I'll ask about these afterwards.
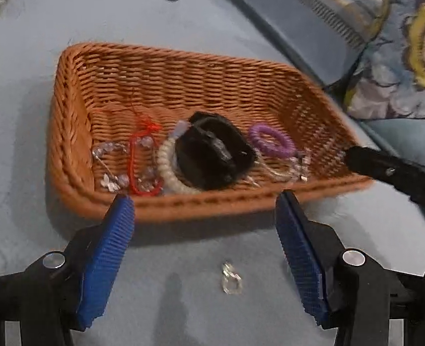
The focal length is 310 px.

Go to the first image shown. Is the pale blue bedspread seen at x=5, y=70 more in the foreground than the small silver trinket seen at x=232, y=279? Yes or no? no
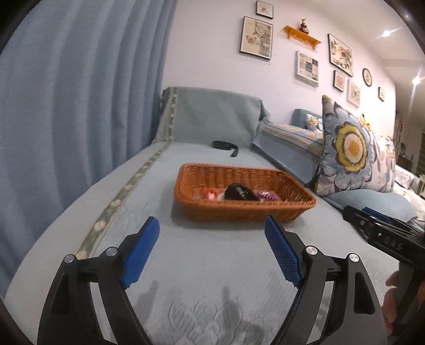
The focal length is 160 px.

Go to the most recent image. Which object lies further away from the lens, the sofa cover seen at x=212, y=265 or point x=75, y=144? point x=75, y=144
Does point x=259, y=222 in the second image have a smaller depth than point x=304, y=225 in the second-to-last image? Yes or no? no
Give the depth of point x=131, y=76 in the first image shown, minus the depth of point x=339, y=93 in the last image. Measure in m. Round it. -1.01
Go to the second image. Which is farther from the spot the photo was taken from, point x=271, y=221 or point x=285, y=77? point x=285, y=77
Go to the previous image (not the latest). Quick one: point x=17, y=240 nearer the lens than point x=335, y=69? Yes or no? yes
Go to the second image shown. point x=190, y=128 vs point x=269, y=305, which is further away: point x=190, y=128
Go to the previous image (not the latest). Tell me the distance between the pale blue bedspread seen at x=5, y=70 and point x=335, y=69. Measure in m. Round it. 0.57
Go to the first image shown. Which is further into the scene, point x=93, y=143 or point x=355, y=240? point x=355, y=240
